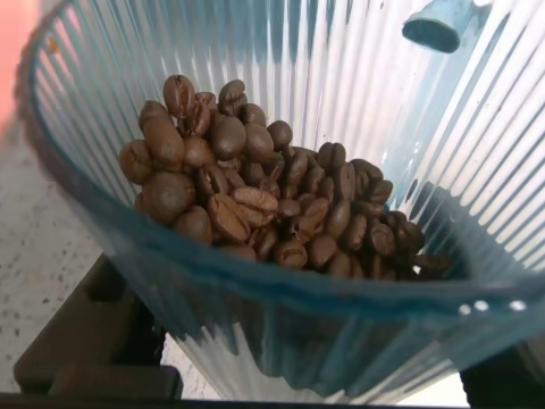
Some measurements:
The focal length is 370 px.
For this image, determine the depth of the spot at (10, 210). Round it. Say it as you would aloud. Fifteen centimetres.
What's the straight distance from the spot at (10, 210) over to the spot at (48, 311)? Round it. Say it as you would aloud. Five centimetres.
whats closer to the camera the spot at (51, 344) or the spot at (2, 90) The spot at (51, 344).
Okay, the spot at (86, 256) versus the spot at (25, 266): which one's closer to the camera? The spot at (25, 266).
how far is it the spot at (2, 90) to the spot at (86, 256)
Round it. Say it as you would aloud. Eight centimetres.
Could you figure out which of the spot at (85, 322) and the spot at (48, 311) is farther away? The spot at (48, 311).
